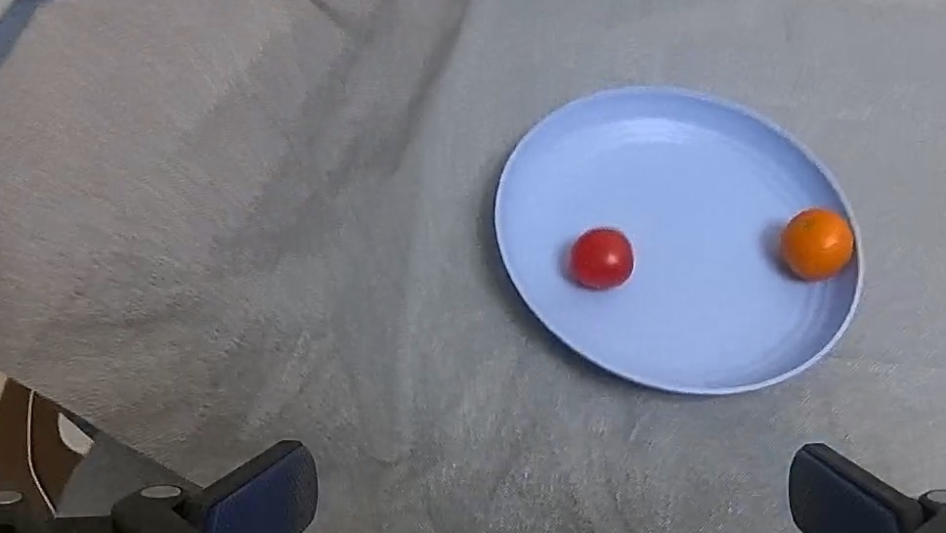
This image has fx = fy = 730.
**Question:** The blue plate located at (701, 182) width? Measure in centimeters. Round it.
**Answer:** ~19 centimeters

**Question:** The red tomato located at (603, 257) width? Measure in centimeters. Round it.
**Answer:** ~3 centimeters

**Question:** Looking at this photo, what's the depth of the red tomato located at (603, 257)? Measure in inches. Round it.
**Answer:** ~14 inches

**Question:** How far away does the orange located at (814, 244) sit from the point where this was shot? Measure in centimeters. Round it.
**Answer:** ~36 centimeters

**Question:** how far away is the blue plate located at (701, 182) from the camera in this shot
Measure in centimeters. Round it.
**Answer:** ~40 centimeters

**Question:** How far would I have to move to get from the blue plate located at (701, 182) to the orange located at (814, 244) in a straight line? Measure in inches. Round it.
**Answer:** ~3 inches

